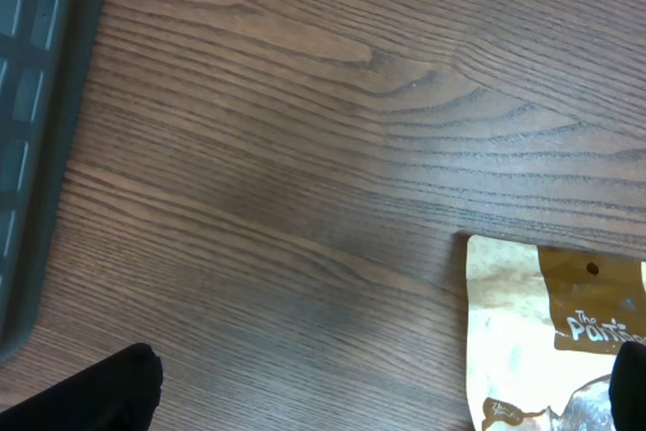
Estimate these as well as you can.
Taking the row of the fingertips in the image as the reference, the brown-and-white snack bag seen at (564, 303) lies above it.
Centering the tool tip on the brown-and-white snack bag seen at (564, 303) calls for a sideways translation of 11.4 centimetres to the right.
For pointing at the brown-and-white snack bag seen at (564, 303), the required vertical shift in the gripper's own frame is down.
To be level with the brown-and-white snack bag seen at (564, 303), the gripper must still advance 12.5 centimetres.
